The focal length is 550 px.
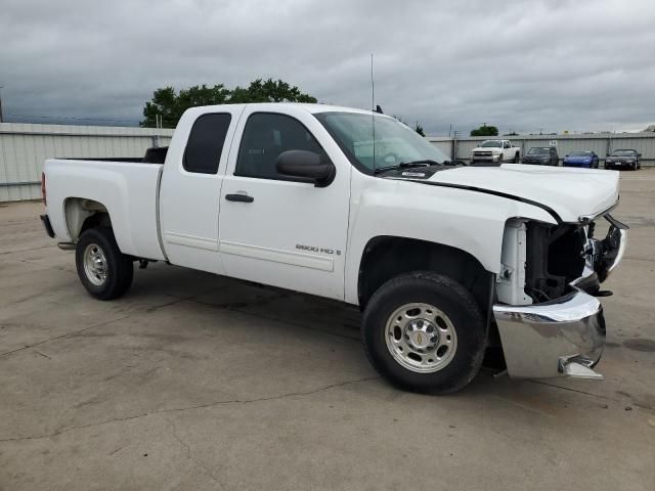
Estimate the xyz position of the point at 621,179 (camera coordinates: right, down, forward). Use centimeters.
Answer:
(1432, -321, 2675)

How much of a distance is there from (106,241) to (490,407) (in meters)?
4.08

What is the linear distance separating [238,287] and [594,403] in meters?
3.99

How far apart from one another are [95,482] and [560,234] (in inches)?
123

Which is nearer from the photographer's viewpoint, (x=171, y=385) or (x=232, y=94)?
(x=171, y=385)

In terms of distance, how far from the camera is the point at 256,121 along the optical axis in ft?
14.8

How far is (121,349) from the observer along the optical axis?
177 inches

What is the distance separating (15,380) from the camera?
154 inches

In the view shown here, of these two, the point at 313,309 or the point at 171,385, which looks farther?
the point at 313,309

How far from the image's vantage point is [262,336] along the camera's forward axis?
486cm

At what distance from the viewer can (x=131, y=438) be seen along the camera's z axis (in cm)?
315

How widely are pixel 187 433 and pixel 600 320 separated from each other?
2.55 metres

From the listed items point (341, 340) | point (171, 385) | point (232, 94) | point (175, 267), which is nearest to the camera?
point (171, 385)

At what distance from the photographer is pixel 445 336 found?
11.6 ft

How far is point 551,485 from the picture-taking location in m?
2.74

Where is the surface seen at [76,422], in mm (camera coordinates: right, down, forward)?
(-1517, 1072, 3320)

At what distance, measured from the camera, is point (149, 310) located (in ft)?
18.2

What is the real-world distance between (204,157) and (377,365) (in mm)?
2362

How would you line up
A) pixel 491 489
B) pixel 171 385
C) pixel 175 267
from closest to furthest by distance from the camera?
pixel 491 489 < pixel 171 385 < pixel 175 267

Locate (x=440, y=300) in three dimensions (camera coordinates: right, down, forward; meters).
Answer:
(0.71, 0.34, 3.43)

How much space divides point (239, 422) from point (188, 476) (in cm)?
56

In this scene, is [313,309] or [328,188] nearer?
[328,188]

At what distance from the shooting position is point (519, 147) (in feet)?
140
